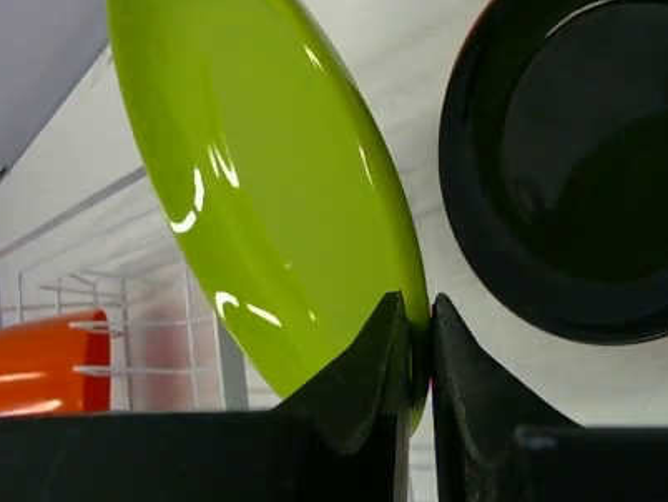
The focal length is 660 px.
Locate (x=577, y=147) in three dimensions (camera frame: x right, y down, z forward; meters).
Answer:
(0.095, -0.040, 0.244)

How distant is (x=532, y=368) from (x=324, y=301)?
11.8 centimetres

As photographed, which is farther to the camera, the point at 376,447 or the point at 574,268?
the point at 574,268

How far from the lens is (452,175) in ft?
0.926

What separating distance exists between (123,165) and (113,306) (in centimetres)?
12.9

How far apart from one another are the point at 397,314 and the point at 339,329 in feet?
0.239

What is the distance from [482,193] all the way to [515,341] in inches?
2.63

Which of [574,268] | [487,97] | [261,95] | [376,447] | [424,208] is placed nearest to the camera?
[376,447]

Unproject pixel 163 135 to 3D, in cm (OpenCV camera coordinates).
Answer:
(-5.7, -3.9, 22.8)

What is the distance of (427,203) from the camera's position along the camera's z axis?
1.051 ft

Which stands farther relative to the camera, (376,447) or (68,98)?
(68,98)

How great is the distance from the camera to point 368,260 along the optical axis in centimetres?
17.0

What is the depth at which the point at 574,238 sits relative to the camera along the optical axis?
0.244 metres

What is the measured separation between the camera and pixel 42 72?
2.367ft

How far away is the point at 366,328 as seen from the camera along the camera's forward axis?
12.1 centimetres

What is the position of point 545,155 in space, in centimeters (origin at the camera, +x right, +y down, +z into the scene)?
(8.6, -3.9, 25.5)

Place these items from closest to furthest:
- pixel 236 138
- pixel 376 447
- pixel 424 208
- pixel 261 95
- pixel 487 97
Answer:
pixel 376 447, pixel 261 95, pixel 236 138, pixel 487 97, pixel 424 208

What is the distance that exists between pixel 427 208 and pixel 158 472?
29.3 cm

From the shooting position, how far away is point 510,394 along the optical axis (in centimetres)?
8.7

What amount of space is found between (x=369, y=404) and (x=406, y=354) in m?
0.025

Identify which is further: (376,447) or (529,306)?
(529,306)

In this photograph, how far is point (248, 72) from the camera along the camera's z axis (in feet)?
0.602

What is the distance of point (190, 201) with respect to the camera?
23.6 cm
